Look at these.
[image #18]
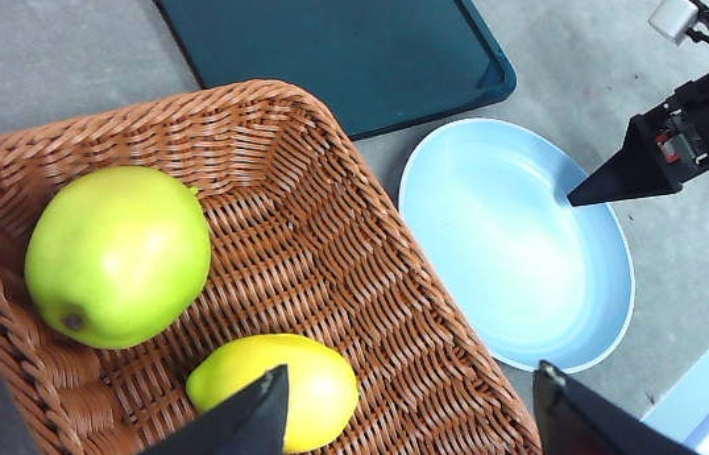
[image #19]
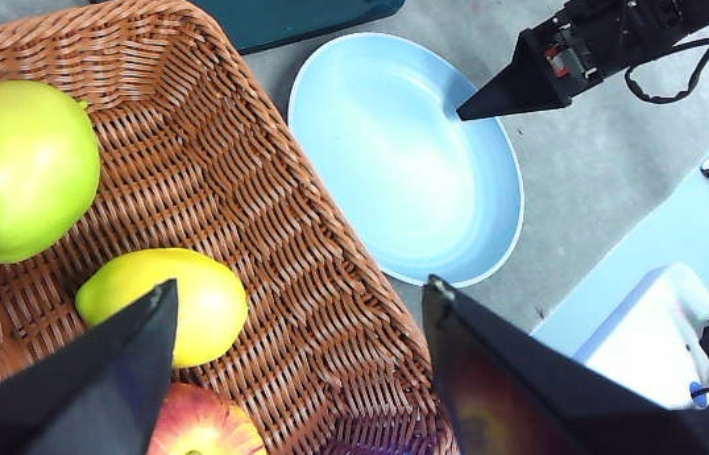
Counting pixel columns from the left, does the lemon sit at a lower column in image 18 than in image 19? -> no
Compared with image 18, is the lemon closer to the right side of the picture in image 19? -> no
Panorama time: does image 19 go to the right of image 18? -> yes
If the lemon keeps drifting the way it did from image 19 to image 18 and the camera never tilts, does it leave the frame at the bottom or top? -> bottom
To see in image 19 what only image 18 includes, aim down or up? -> up
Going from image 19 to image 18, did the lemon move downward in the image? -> yes
